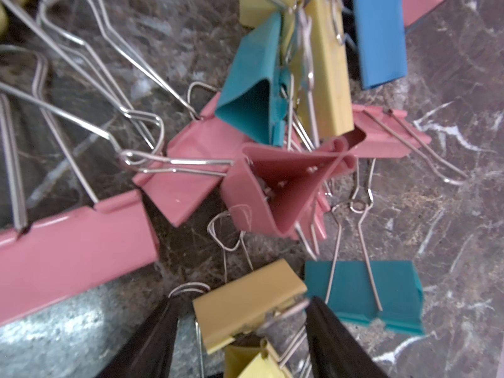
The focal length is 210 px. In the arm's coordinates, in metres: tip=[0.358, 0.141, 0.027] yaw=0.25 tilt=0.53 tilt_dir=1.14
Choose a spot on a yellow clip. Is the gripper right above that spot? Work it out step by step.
Yellow clip: at (232, 310)
Spot straight below the gripper: (240, 310)
Error right in the image ≈ -0.005 m
Error up in the image ≈ 0.003 m
Image right, in the arm's axes = (cos(yaw), sin(yaw)) = (cos(0.25), sin(0.25)) = (0.969, 0.247)
Image up, in the arm's axes = (-sin(yaw), cos(yaw)) = (-0.247, 0.969)
Move = error right * image right + error up * image up = -0.005 * (0.969, 0.247) + 0.003 * (-0.247, 0.969) = (-0.006, 0.002) m
Target = tip + move = (0.358, 0.141) + (-0.006, 0.002) = (0.352, 0.143) m
Distance to move = sqrt((-0.006)^2 + 0.002^2) = 0.006 m
Lined up (within 0.02 m)? 0.006 < 0.02, so yes
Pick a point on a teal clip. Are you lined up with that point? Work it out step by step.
Teal clip: at (410, 298)
Spot straight below the gripper: (240, 310)
Error right in the image ≈ 0.058 m
Error up in the image ≈ 0.012 m
Image right, in the arm's axes = (cos(yaw), sin(yaw)) = (cos(0.25), sin(0.25)) = (0.969, 0.247)
Image up, in the arm's axes = (-sin(yaw), cos(yaw)) = (-0.247, 0.969)
Move = error right * image right + error up * image up = 0.058 * (0.969, 0.247) + 0.012 * (-0.247, 0.969) = (0.053, 0.026) m
Target = tip + move = (0.358, 0.141) + (0.053, 0.026) = (0.411, 0.167) m
Distance to move = sqrt(0.053^2 + 0.026^2) = 0.059 m
Lined up (within 0.02 m)? 0.059 >= 0.02, so no
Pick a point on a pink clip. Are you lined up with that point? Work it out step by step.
Pink clip: at (209, 139)
Spot straight below the gripper: (240, 310)
Error right in the image ≈ -0.015 m
Error up in the image ≈ 0.069 m
Image right, in the arm's axes = (cos(yaw), sin(yaw)) = (cos(0.25), sin(0.25)) = (0.969, 0.247)
Image up, in the arm's axes = (-sin(yaw), cos(yaw)) = (-0.247, 0.969)
Move = error right * image right + error up * image up = -0.015 * (0.969, 0.247) + 0.069 * (-0.247, 0.969) = (-0.032, 0.063) m
Target = tip + move = (0.358, 0.141) + (-0.032, 0.063) = (0.326, 0.204) m
Distance to move = sqrt((-0.032)^2 + 0.063^2) = 0.071 m
Lined up (within 0.02 m)? 0.071 >= 0.02, so no
